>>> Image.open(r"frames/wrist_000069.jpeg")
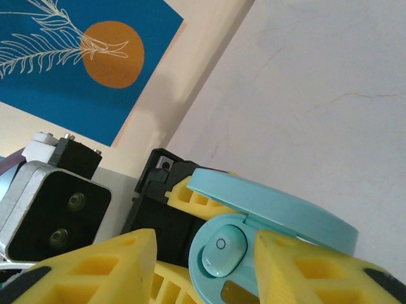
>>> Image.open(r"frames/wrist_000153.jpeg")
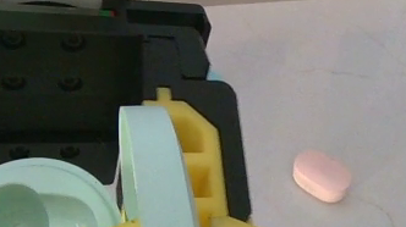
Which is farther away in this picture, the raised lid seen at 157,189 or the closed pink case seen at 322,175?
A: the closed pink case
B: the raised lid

A

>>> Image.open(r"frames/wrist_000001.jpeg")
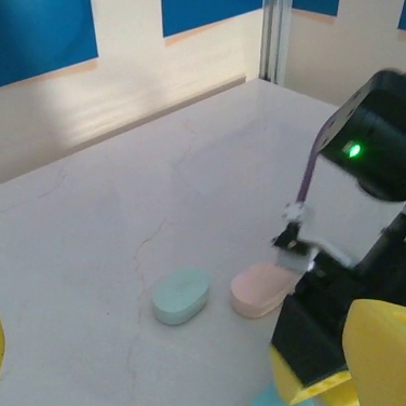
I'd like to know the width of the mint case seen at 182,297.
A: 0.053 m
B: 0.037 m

A

